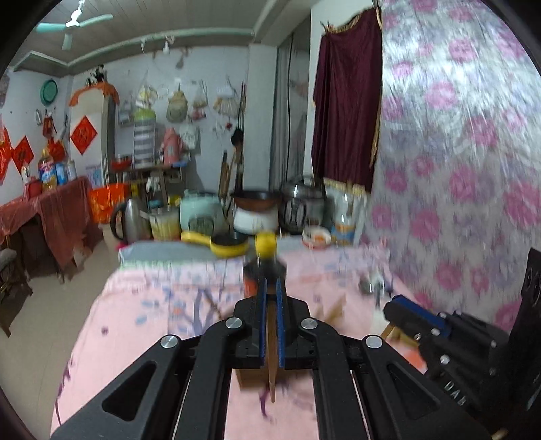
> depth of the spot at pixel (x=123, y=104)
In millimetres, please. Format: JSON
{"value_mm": 1632}
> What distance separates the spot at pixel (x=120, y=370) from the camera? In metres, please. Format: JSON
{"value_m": 0.28}
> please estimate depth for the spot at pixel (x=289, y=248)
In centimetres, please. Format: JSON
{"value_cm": 82}
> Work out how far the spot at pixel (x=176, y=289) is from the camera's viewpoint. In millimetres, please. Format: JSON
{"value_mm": 558}
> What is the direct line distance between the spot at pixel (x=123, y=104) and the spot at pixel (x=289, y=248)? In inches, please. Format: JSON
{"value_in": 99}
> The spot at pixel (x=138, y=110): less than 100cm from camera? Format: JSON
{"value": false}
